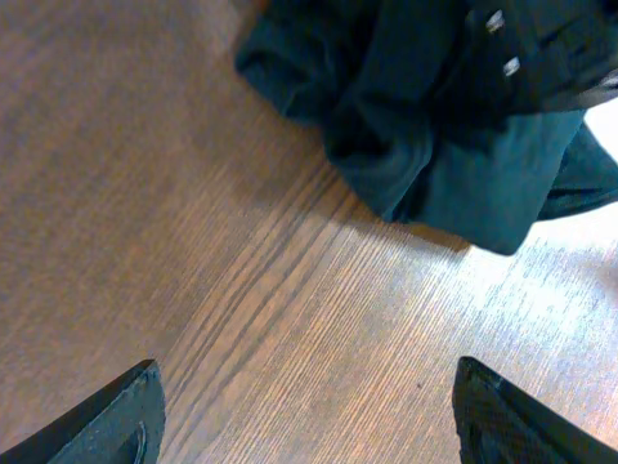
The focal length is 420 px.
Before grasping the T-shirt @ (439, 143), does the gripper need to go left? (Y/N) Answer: N
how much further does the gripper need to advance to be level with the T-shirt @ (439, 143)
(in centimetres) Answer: The T-shirt @ (439, 143): 14.3 centimetres.
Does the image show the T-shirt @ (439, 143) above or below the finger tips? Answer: In the image, the T-shirt @ (439, 143) is above the finger tips.
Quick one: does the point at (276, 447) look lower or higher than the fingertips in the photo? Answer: In the photo, the point at (276, 447) appears lower than the fingertips.
